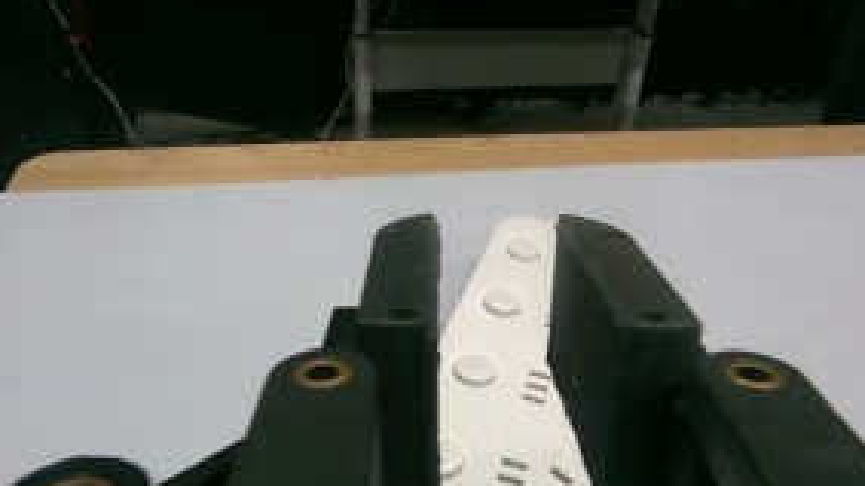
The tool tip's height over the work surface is 0.122 meters.
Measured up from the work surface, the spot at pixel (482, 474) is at 0.028 meters.
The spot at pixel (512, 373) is 0.029 meters above the work surface.
